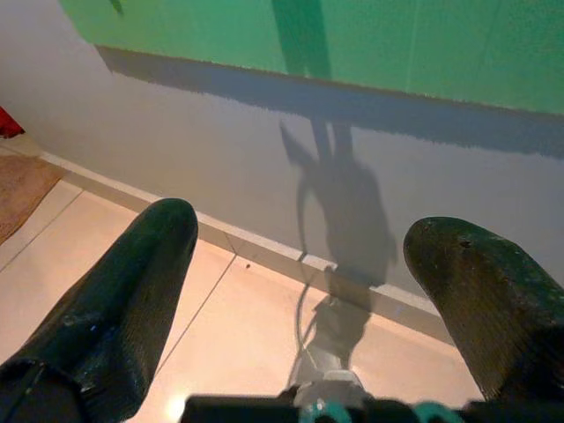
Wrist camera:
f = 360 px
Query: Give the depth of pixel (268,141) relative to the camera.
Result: 0.436 m.
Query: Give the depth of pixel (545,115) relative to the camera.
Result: 0.241 m.
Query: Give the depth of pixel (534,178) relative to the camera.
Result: 0.284 m.
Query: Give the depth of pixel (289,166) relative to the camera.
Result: 0.454 m.
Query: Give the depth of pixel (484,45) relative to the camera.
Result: 0.221 m.
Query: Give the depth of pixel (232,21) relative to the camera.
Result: 0.309 m.
